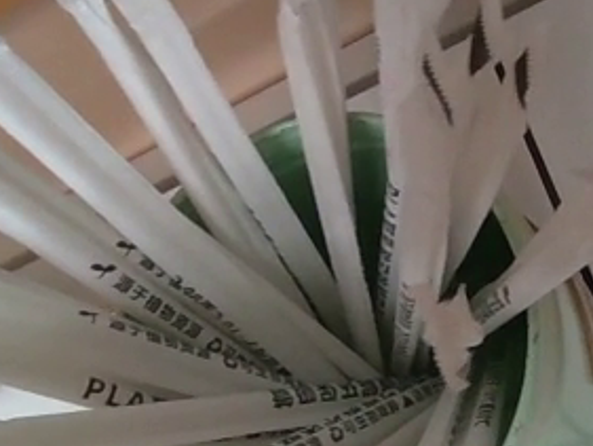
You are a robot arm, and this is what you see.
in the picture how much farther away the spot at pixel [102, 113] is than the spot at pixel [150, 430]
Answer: 23.8 cm
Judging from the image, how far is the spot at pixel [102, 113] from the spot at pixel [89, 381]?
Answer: 24.4 cm
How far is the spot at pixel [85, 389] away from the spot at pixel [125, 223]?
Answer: 3.9 cm
